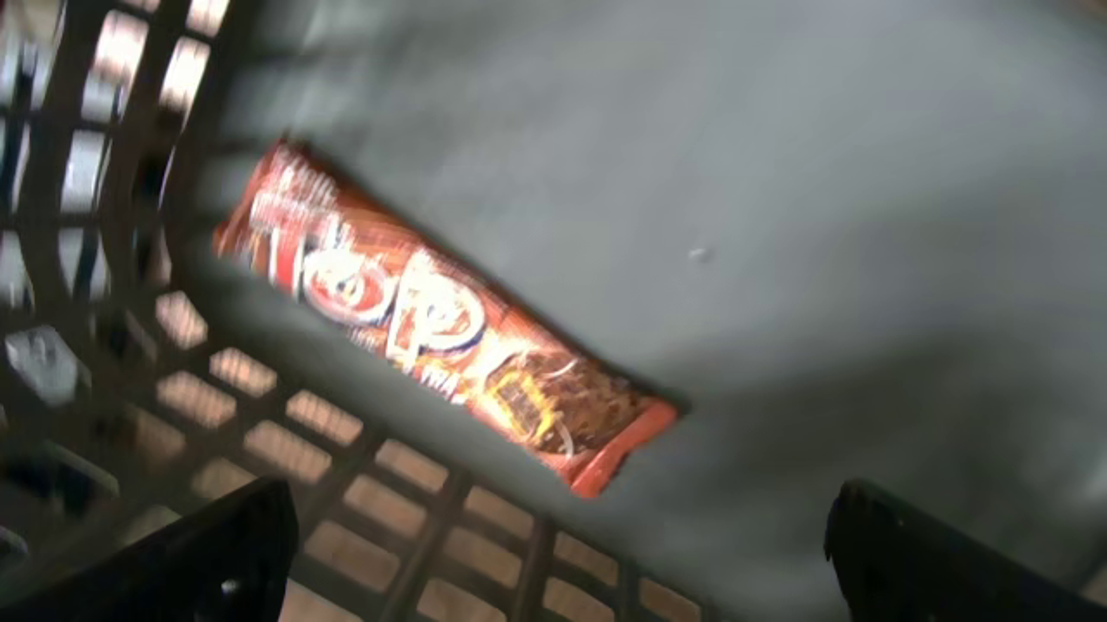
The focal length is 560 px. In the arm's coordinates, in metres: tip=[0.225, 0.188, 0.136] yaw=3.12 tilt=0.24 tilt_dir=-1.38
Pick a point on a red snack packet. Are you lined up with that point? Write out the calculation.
Red snack packet: pixel (313, 234)
Where the gripper would land: (571, 334)
Gap right in the picture ≈ -0.092 m
Gap up in the picture ≈ 0.036 m
Picture right, in the arm's axes = (cos(yaw), sin(yaw)) = (cos(3.12), sin(3.12)) = (-1.000, 0.022)
Picture up, in the arm's axes = (-sin(yaw), cos(yaw)) = (-0.022, -1.000)
Move = gap right × picture right + gap up × picture up = -0.092 × (-1.000, 0.022) + 0.036 × (-0.022, -1.000) = (0.091, -0.038) m
Goal = tip + move = (0.225, 0.188) + (0.091, -0.038) = (0.316, 0.150) m
Length of the move = √(0.091² + (-0.038)²) = 0.099 m
Lined up (within 0.02 m)? 0.099 ≥ 0.02, so no
